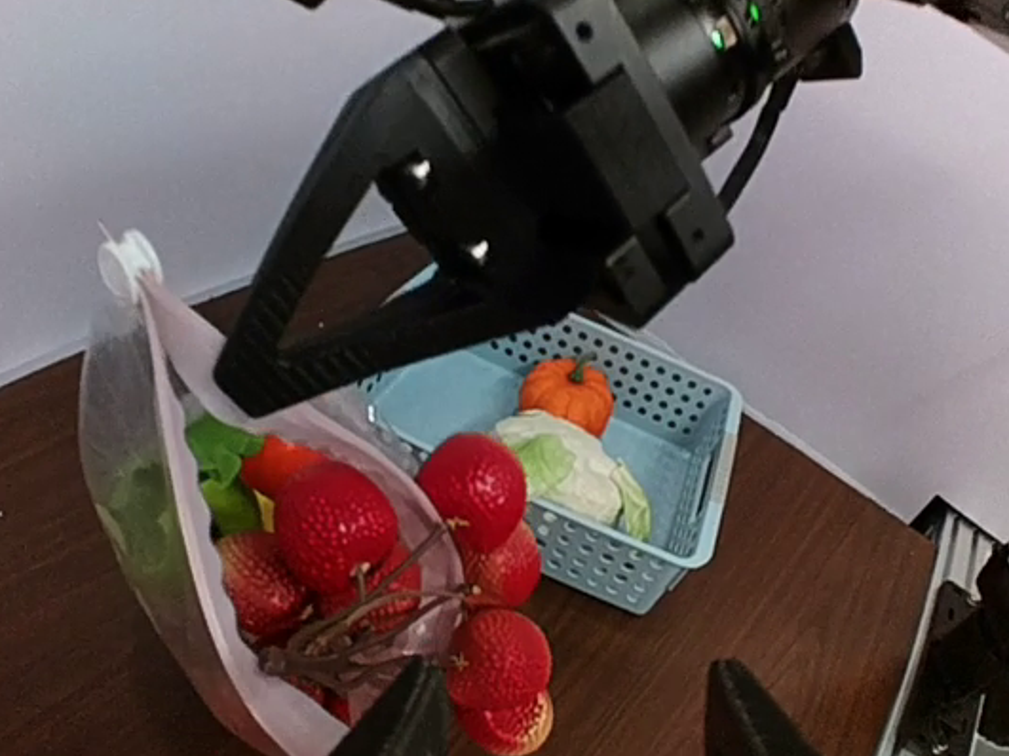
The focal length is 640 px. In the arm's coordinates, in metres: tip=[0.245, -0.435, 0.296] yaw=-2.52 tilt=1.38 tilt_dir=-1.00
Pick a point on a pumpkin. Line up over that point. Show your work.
Pumpkin: pixel (567, 388)
Going straight down, the gripper lands: below the picture
Offset right in the picture ≈ 0.053 m
Offset up in the picture ≈ 0.363 m
Picture right, in the arm's axes = (cos(yaw), sin(yaw)) = (cos(-2.52), sin(-2.52)) = (-0.813, -0.582)
Picture up, in the arm's axes = (-sin(yaw), cos(yaw)) = (0.582, -0.813)
Move = offset right × picture right + offset up × picture up = 0.053 × (-0.813, -0.582) + 0.363 × (0.582, -0.813) = (0.168, -0.326) m
Target = tip + move = (0.245, -0.435) + (0.168, -0.326) = (0.413, -0.761) m
Length of the move = √(0.168² + (-0.326)²) = 0.367 m
Lined up before the move (within 0.02 m)? 0.367 ≥ 0.02, so no
